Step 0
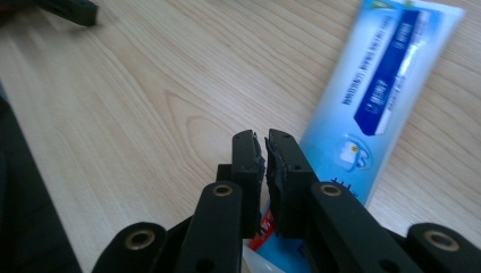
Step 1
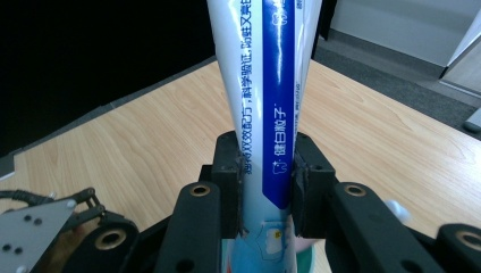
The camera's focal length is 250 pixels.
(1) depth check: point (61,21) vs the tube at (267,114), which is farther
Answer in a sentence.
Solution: It's point (61,21).
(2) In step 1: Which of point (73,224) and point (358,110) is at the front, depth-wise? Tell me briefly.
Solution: Should be point (73,224).
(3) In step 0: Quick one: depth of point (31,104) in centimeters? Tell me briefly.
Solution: Around 19.7cm.
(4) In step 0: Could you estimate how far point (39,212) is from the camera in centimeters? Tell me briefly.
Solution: Around 16.4cm.
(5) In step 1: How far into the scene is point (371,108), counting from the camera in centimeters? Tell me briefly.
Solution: Close to 40.2cm.
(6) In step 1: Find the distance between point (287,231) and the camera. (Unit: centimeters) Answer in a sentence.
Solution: The depth is 8.5cm.
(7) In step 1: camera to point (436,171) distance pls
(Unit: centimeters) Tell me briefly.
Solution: Roughly 31.7cm from the viewpoint.
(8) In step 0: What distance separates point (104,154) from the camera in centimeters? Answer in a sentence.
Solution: That's 16.3cm.
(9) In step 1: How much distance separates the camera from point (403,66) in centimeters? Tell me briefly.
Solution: About 141.4cm from the camera.
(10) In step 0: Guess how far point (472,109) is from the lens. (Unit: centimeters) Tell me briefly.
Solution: Close to 13.2cm.
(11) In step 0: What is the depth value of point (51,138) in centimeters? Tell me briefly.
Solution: Close to 17.8cm.
